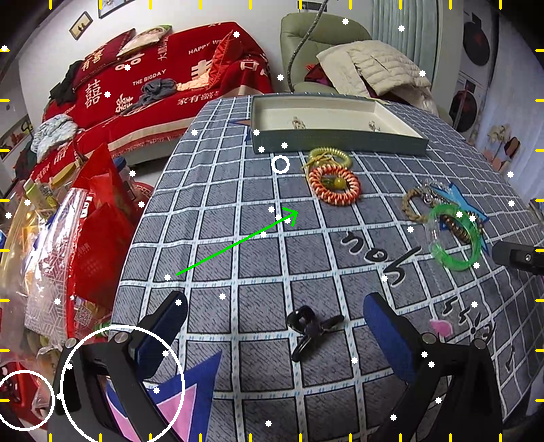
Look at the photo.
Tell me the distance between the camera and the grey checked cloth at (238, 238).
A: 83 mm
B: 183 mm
B
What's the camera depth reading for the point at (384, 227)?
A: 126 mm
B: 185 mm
B
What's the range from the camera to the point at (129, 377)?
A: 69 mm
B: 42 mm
B
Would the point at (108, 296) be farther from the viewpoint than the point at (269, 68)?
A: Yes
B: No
B
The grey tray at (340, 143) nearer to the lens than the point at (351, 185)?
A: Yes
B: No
B
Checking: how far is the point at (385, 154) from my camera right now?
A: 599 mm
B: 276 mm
B
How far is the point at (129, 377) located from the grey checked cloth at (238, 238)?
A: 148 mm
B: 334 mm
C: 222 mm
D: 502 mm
A
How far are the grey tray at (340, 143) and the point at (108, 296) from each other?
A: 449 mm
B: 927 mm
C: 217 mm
A
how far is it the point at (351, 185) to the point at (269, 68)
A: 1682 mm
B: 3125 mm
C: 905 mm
A
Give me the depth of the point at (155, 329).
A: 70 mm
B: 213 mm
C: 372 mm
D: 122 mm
A
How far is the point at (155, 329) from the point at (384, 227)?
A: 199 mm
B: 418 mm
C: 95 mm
A
